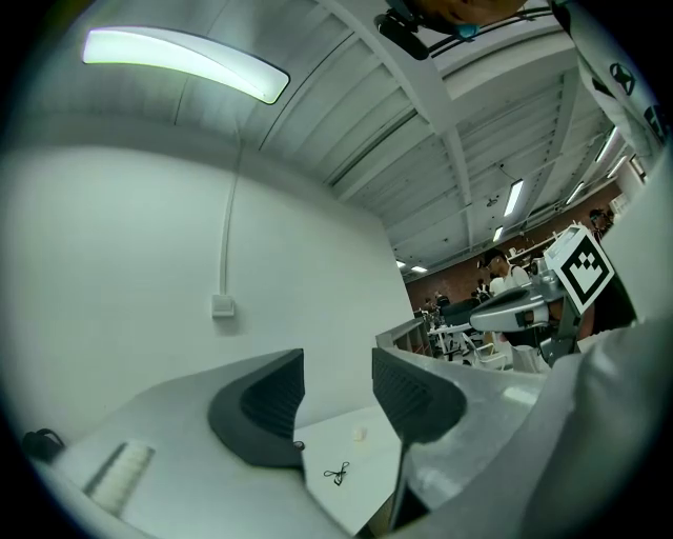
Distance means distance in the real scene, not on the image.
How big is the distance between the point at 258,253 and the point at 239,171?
61.0 cm

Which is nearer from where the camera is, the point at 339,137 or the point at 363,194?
the point at 339,137

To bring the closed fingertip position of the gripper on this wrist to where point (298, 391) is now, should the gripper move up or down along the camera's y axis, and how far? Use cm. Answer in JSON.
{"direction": "down", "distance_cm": 1.9}

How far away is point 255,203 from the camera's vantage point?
0.844 metres

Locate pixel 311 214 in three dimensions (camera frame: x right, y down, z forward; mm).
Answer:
(-205, -450, 1185)

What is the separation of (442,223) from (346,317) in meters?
3.030

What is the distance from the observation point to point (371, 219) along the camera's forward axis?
2031 millimetres

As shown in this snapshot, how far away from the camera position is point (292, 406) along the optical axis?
77 millimetres

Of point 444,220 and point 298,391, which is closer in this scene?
point 298,391

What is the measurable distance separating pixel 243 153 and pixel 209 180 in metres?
0.431

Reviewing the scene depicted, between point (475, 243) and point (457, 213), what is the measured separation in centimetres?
259.0

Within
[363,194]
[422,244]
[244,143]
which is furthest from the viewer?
[422,244]

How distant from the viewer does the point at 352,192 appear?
1482mm

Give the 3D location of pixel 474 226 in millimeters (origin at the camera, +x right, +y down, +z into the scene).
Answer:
(3186, -1057, 2959)

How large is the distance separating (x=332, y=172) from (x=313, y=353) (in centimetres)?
156.1

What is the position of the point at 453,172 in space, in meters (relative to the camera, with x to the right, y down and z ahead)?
(1.480, -1.282, 1.569)

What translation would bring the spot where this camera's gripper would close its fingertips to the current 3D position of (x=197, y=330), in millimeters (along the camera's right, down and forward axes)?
(-532, 163, 346)

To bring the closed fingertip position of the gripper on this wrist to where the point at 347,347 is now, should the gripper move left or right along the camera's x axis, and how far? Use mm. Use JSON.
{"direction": "right", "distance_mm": 51}

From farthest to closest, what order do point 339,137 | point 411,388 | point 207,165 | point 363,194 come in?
point 363,194, point 339,137, point 207,165, point 411,388

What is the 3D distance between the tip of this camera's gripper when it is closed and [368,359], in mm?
1090

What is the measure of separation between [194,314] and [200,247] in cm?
28.6

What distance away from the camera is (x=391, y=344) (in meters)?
1.061

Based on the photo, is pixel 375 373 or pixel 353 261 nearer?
pixel 375 373

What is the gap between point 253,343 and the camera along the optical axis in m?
0.590

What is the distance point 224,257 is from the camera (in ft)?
2.054

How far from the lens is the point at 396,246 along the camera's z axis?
3.379 metres

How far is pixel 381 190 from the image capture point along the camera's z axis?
1789 millimetres
